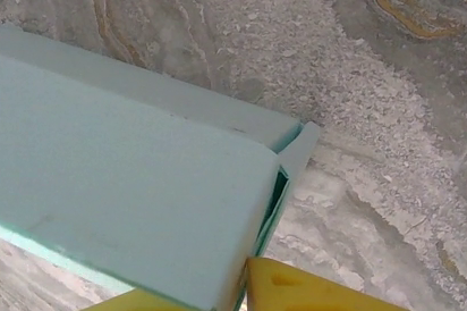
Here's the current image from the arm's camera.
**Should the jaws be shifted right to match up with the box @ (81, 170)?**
no

